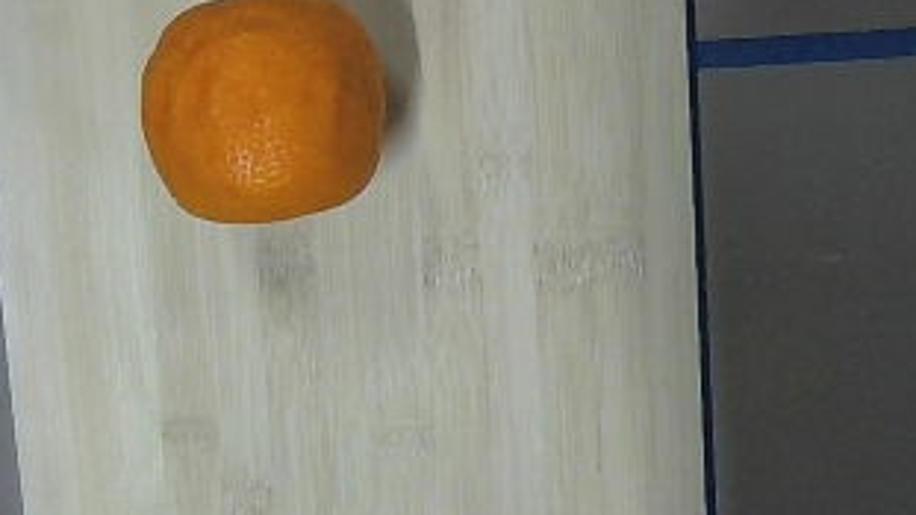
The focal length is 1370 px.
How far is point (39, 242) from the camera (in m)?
0.469
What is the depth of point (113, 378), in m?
0.474
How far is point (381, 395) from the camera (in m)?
0.471
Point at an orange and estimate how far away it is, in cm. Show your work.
Pixel: (266, 107)
Edges: (143, 122), (386, 95)
Size in pixels = sqrt((386 - 143)^2 + (122 - 95)^2) = 244 px
True size ≈ 7.2 cm
Distance = focal length * true size / size in pixels = 1370 * 7.2 / 244 = 40.4 cm
